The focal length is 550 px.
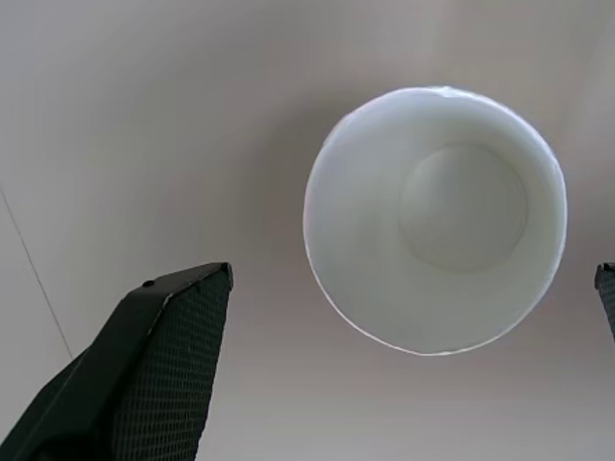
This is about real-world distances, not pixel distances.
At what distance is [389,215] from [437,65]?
63 millimetres

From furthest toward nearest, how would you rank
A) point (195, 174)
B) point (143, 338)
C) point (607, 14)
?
point (195, 174) > point (607, 14) > point (143, 338)

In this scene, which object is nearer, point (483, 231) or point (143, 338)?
point (143, 338)

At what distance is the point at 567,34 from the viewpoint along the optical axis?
195 millimetres

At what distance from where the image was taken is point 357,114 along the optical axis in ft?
0.48

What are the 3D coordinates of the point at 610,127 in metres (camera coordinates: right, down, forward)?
(0.112, -0.039, 0.194)

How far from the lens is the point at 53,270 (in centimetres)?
31.4

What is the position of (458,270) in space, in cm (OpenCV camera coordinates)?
(5.9, 1.6, 21.1)

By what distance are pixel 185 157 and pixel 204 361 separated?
0.622 ft

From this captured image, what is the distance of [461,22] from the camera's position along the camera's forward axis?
209mm

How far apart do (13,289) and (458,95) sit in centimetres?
28.9

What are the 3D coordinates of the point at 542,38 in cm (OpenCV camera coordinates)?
(8.8, -7.3, 19.9)

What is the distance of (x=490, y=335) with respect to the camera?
14.1 cm

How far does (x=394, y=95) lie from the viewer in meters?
0.14

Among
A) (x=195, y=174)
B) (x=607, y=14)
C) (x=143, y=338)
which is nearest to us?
(x=143, y=338)

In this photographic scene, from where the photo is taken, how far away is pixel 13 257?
32.4 centimetres

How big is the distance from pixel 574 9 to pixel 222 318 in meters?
0.18

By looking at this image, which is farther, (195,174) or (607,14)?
(195,174)

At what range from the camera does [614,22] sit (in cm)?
18.9

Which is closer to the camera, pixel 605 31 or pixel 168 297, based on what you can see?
pixel 168 297

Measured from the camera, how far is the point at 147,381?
0.220 ft
